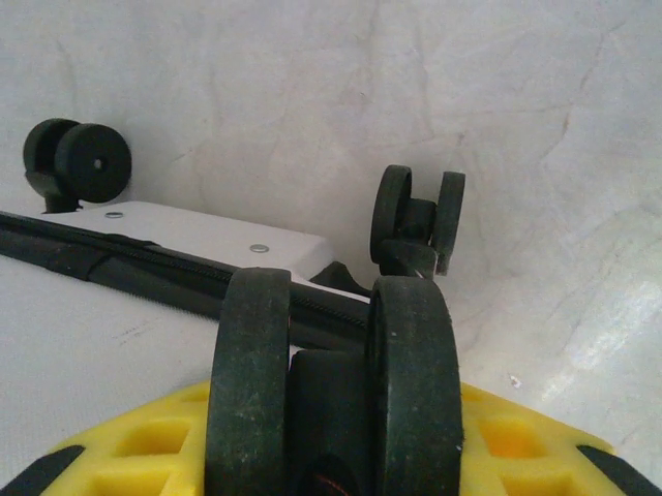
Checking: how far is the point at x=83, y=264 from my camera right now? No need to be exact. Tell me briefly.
About 17 cm.
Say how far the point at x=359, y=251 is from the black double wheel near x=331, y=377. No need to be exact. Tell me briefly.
Best guess: 20 cm.
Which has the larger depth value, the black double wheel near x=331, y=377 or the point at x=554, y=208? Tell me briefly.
Looks like the point at x=554, y=208.
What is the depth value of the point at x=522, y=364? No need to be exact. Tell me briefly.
26 cm.
